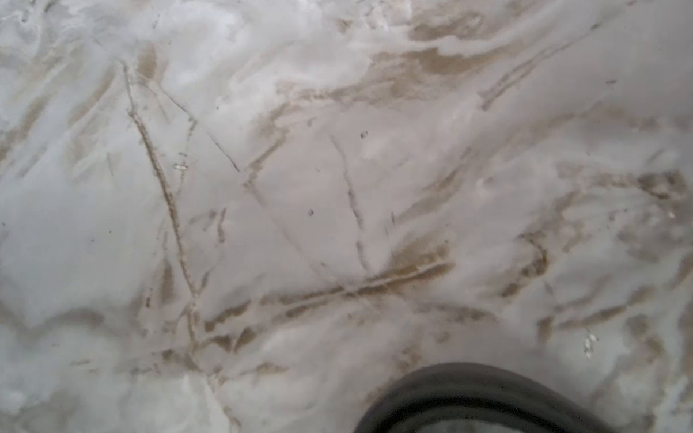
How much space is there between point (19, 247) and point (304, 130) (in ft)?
0.365

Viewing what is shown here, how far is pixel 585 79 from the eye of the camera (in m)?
0.115

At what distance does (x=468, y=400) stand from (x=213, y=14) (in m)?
0.148

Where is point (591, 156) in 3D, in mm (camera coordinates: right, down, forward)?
(69, -16, 110)

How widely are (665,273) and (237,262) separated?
119mm

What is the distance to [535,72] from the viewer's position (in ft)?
0.389

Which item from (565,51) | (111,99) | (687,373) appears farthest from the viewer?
(111,99)

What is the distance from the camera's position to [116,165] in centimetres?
14.0

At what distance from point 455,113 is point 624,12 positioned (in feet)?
0.185

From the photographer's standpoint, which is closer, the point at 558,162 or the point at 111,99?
the point at 558,162

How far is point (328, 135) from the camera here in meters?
0.127

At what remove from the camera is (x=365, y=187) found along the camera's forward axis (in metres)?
0.121

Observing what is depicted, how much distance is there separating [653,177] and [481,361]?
66 mm

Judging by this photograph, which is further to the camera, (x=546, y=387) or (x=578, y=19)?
(x=578, y=19)

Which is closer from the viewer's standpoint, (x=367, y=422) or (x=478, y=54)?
(x=367, y=422)

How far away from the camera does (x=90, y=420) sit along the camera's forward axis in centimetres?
12.0

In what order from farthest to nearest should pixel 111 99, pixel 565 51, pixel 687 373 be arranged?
pixel 111 99 > pixel 565 51 > pixel 687 373

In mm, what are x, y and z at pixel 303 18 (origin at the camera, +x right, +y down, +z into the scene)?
(-15, -64, 139)

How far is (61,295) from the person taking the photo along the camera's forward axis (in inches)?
5.21

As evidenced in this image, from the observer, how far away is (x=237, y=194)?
12.8cm

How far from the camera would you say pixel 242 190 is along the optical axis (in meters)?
0.129

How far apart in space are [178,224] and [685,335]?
0.147m

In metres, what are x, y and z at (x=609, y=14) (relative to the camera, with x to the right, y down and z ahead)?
(0.078, -0.056, 0.118)
